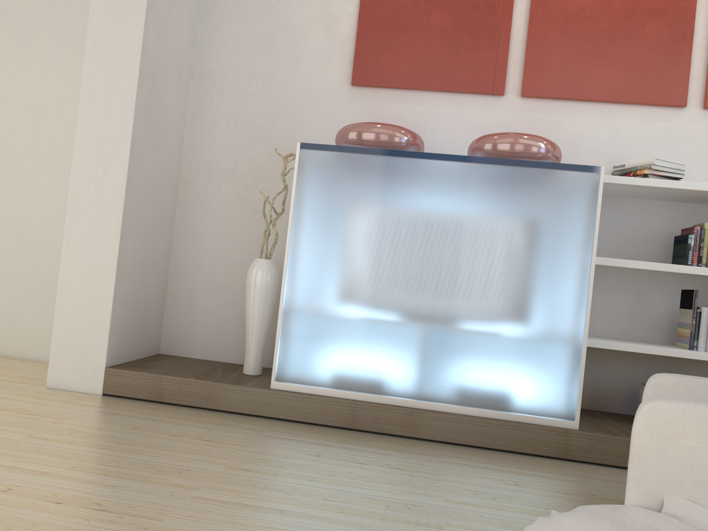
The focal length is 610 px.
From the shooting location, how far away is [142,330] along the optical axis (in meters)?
3.95

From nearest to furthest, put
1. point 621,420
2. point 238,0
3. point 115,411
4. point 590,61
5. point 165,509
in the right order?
point 165,509, point 115,411, point 621,420, point 590,61, point 238,0

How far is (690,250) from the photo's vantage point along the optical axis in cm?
341

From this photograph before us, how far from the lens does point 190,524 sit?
1948 mm

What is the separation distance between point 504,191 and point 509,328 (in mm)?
732

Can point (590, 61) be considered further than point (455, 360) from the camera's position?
Yes

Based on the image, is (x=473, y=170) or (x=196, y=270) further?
(x=196, y=270)

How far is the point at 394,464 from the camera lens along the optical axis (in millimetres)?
2808

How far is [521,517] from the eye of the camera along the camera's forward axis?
2.32 m

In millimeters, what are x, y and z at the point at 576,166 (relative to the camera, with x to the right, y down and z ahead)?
(1185, -524, 3258)

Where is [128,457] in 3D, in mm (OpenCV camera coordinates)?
(-926, 789, 2523)

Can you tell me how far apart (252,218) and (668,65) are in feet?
9.31

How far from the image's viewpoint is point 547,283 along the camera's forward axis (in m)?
3.26

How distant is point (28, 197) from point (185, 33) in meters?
1.64

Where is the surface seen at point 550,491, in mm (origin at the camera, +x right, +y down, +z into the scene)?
(857, 984, 2671)

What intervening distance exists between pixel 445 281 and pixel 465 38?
1.72 m

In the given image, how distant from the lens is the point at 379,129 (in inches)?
137

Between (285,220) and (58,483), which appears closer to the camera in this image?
(58,483)

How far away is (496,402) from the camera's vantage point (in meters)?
3.27

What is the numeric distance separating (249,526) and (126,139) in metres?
2.44

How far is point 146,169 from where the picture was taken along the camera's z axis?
12.4 feet

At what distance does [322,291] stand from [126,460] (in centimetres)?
136

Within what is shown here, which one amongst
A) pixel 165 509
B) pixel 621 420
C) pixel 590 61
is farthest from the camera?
pixel 590 61
